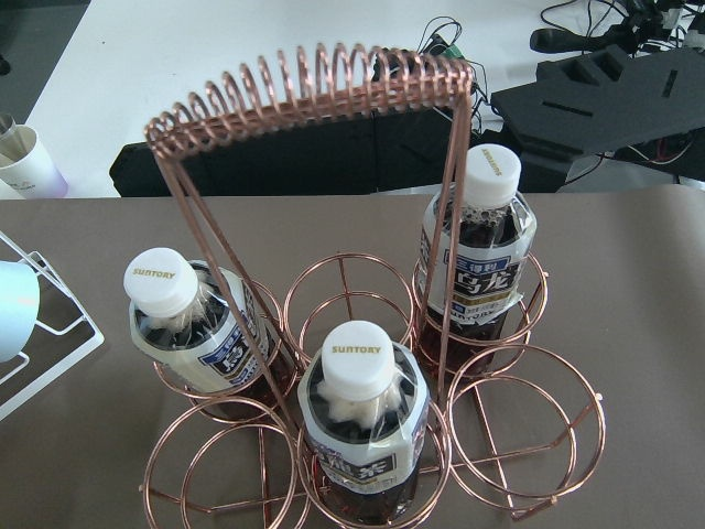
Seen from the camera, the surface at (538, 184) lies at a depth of 52.2cm.
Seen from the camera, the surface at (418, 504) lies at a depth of 37.3cm.
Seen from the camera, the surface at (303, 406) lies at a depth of 23.9cm.
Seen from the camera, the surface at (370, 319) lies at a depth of 45.3cm.
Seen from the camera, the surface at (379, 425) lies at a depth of 22.6cm.
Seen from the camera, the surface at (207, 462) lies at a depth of 39.9cm.
